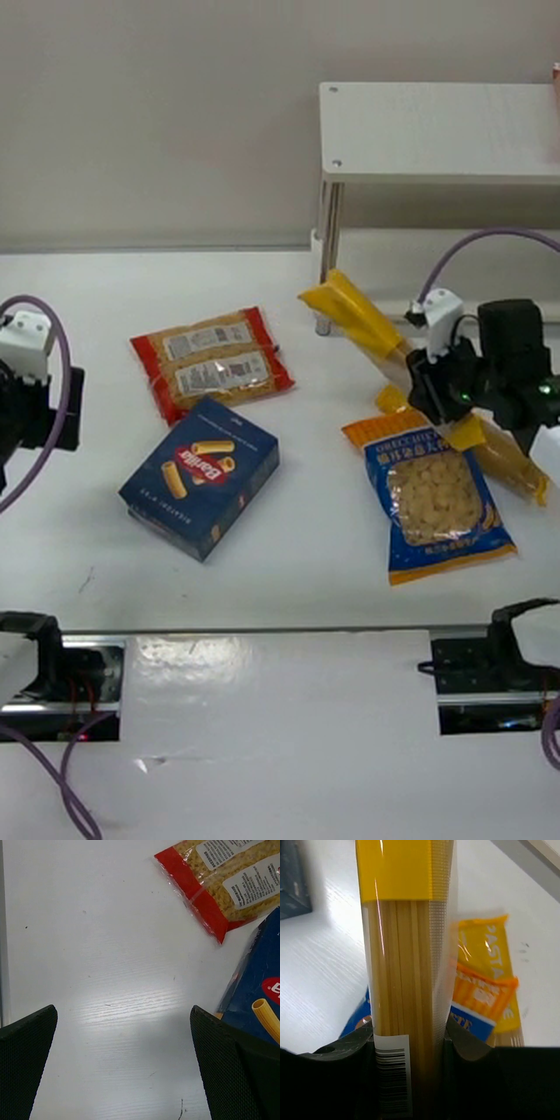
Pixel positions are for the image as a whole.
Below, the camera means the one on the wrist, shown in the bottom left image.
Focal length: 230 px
Is the dark blue box @ (277,997) inside 11 cm of the manipulator's finger tips? Answer: nope
